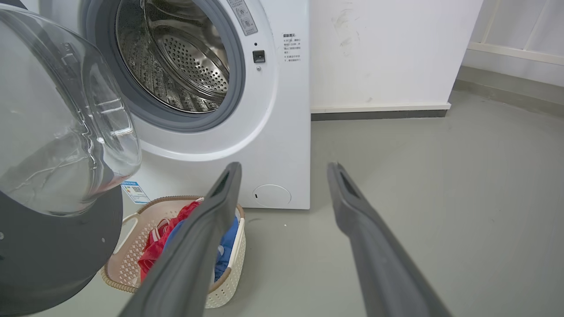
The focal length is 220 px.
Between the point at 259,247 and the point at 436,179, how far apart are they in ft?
2.161

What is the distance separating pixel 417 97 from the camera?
1011 mm

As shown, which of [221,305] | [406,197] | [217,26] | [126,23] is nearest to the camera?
[217,26]

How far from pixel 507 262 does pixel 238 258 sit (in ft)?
2.239

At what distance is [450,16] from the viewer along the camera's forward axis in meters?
0.807

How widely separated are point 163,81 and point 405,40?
952 millimetres

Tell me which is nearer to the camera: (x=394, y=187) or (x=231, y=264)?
(x=231, y=264)

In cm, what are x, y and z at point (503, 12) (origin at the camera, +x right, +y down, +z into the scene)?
(124.3, -79.9, 112.9)

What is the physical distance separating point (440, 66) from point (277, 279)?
3.468 ft

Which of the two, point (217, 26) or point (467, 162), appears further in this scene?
point (467, 162)

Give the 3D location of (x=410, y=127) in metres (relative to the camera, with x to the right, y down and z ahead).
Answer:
(0.613, -0.135, 1.021)

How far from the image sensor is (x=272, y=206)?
0.686 m

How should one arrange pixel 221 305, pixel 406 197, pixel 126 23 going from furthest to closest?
pixel 406 197
pixel 126 23
pixel 221 305

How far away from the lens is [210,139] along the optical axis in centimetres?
55.5

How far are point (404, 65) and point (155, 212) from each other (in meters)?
1.093

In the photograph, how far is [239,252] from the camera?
1.553 feet

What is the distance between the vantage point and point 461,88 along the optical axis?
126.9cm

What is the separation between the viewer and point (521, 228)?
0.590 m

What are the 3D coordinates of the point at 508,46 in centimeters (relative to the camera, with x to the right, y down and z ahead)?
(131.7, -63.0, 118.3)

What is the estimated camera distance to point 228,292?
0.480 meters

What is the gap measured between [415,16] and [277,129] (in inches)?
30.77

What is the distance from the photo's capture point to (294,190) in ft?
2.050
